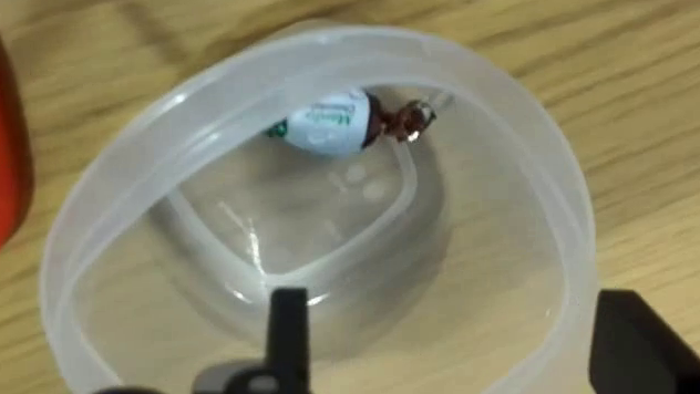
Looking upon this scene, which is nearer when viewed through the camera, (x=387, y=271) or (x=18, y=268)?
(x=18, y=268)

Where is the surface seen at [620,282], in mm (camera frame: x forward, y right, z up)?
(295, 96, -31)

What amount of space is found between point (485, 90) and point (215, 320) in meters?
0.13

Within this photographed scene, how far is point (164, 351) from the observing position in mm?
262

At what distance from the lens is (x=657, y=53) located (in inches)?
9.86

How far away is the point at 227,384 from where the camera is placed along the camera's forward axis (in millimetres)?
122

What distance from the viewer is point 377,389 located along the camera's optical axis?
0.29 meters

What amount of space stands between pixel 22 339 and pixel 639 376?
0.19 m

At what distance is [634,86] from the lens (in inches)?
10.03

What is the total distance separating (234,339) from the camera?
0.871 ft

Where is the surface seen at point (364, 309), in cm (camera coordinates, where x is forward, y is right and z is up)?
(27.3, 0.5, -3.8)

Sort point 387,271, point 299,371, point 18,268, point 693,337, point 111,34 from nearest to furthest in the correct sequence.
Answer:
point 299,371, point 111,34, point 18,268, point 387,271, point 693,337

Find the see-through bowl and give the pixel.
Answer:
(296, 210)

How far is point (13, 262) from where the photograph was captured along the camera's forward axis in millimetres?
236

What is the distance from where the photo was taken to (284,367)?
0.13 metres

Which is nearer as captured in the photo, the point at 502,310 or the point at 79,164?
the point at 79,164

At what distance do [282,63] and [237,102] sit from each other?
0.01 m

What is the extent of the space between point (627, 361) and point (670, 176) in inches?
5.58
